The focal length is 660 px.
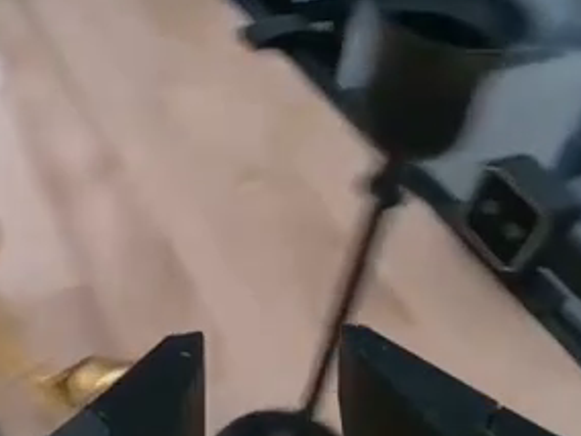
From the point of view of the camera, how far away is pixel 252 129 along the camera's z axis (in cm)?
42.6

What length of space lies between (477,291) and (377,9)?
252 millimetres

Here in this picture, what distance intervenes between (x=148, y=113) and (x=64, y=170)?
7.4 cm

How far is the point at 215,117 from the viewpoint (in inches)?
16.92

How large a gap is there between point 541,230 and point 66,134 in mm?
273

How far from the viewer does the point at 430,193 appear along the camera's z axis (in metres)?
0.400

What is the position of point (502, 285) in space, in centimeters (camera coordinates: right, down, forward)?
(10.9, 3.5, 35.7)

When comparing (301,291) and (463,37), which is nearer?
(463,37)

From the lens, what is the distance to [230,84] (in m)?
0.459

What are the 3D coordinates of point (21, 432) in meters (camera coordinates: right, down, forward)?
(-0.111, 0.089, 0.260)

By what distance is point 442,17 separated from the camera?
125 millimetres

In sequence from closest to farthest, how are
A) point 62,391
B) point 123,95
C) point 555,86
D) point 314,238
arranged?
point 62,391
point 314,238
point 123,95
point 555,86

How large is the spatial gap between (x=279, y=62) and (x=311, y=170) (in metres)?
0.121

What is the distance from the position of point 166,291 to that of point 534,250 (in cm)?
18.0

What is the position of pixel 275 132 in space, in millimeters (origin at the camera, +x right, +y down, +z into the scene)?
(-11, -54, 427)

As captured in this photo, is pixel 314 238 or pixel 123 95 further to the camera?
pixel 123 95

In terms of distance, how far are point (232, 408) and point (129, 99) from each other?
23.5 centimetres

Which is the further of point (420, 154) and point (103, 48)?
point (103, 48)

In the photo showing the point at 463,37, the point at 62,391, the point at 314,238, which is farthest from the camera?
the point at 314,238

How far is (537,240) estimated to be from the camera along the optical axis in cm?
33.0

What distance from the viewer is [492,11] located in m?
0.125

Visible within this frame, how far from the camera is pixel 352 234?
0.370 m

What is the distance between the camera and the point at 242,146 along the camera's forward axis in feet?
1.352
